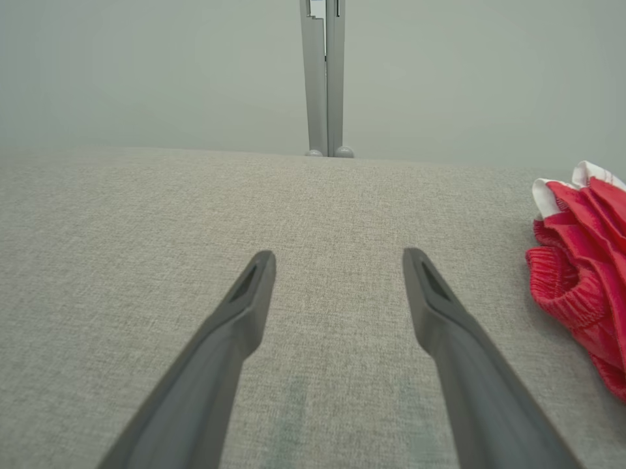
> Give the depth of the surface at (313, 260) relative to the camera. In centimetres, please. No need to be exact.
20cm
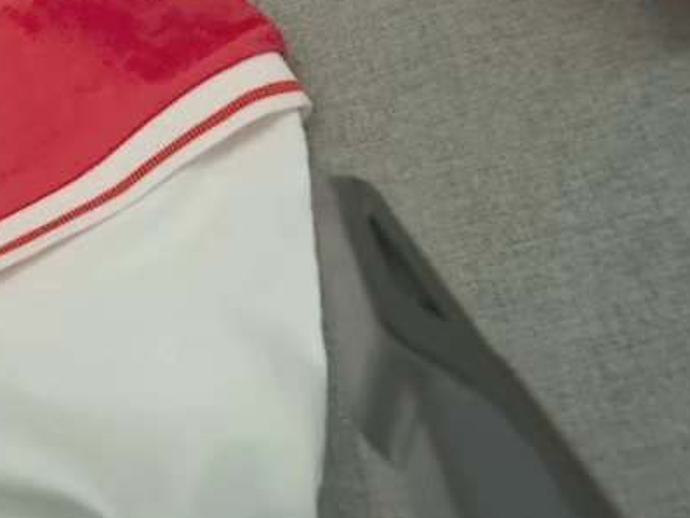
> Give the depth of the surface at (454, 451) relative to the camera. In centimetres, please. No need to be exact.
8cm
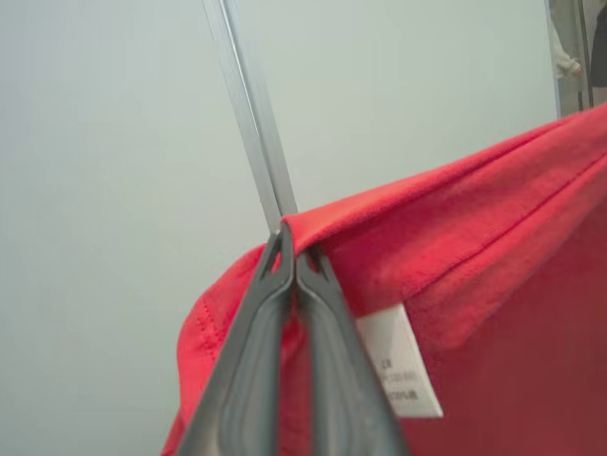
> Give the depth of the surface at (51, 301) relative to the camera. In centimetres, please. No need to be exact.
42cm
